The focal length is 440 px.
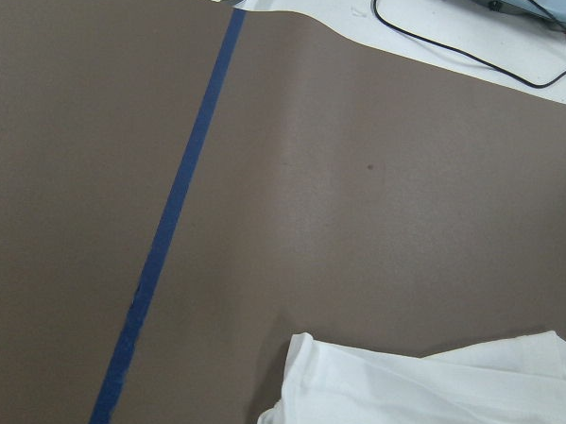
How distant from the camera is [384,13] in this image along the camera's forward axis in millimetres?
548

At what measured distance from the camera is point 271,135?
30.8 centimetres

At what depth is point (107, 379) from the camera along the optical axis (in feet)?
0.73

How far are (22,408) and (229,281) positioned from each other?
119 millimetres

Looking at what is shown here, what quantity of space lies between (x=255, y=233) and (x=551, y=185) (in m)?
0.23

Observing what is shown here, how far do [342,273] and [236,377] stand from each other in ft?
0.29

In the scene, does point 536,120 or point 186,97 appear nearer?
point 186,97

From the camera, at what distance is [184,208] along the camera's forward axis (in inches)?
10.70

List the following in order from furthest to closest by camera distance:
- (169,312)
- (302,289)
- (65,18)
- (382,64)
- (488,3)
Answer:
1. (488,3)
2. (382,64)
3. (65,18)
4. (302,289)
5. (169,312)

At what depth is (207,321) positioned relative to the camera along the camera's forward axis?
0.24 m

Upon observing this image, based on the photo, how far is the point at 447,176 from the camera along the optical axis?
32.2 cm

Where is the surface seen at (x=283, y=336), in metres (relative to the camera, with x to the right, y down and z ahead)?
(0.000, 0.071, 0.249)

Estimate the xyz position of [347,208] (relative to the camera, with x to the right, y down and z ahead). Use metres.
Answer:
(0.043, -0.003, 0.294)

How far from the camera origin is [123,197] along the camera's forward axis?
0.876 ft

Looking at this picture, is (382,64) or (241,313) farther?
(382,64)

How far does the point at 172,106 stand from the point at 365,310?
0.19 meters

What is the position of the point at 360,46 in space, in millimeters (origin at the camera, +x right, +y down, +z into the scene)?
(64, -136, 363)

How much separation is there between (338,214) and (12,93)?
226mm

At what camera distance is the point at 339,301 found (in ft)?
0.87

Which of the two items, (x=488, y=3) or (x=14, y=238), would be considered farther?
(x=488, y=3)

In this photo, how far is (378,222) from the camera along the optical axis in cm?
29.4

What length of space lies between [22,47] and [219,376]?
0.840ft

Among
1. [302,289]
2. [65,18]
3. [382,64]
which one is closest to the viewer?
[302,289]
